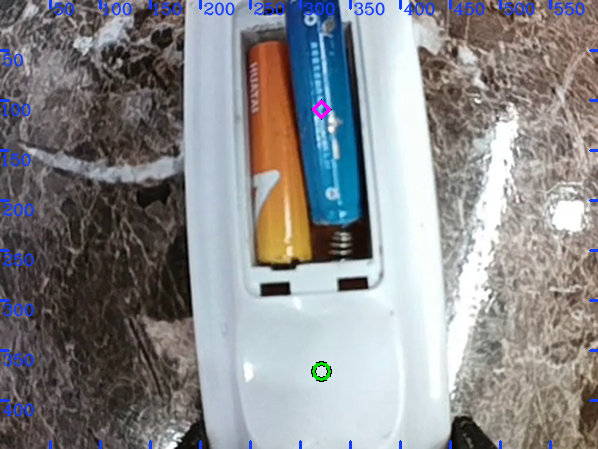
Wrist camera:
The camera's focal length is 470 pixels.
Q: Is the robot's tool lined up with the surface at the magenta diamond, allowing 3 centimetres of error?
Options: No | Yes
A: No
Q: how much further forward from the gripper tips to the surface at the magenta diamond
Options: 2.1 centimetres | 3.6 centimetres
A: 2.1 centimetres
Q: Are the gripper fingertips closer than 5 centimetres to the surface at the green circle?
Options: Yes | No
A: Yes
